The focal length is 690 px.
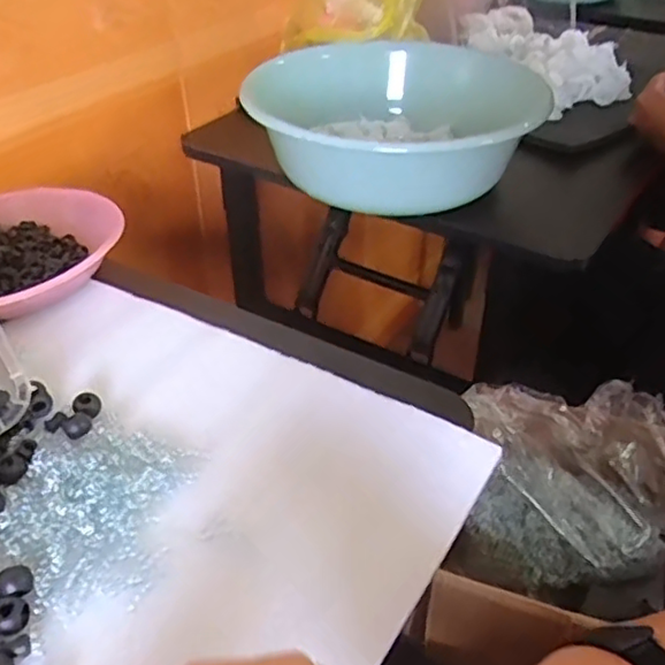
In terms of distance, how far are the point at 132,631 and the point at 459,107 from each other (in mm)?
692

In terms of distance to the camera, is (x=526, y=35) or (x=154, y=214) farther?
(x=526, y=35)

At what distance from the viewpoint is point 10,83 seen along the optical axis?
0.642m

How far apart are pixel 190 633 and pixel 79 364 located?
215 mm

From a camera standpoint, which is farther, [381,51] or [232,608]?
[381,51]

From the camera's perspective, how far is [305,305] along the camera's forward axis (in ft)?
2.960

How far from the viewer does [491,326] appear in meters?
0.762

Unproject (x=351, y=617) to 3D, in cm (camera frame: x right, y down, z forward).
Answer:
(0.9, 13.8, 33.6)

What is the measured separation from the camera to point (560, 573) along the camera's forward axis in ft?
2.063

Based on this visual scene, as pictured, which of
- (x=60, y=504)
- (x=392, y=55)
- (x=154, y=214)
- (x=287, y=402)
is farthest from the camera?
(x=154, y=214)

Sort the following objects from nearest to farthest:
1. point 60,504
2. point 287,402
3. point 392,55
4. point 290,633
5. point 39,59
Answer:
point 290,633 < point 60,504 < point 287,402 < point 39,59 < point 392,55

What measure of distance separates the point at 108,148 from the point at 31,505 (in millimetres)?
485

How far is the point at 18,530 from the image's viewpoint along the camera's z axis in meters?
0.371

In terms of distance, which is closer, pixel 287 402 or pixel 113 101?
pixel 287 402

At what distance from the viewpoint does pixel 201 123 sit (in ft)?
2.811

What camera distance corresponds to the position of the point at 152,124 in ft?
2.621

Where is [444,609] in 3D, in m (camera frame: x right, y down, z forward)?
(0.091, 0.224, 0.563)

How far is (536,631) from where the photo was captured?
1.762ft

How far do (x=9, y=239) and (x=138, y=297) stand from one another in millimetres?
165

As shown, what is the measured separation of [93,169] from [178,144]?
0.408ft

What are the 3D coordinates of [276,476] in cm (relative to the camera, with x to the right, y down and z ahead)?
(-3.2, 8.3, 39.9)

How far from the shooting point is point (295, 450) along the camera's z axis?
1.342 feet

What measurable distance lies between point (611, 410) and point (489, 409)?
0.140m
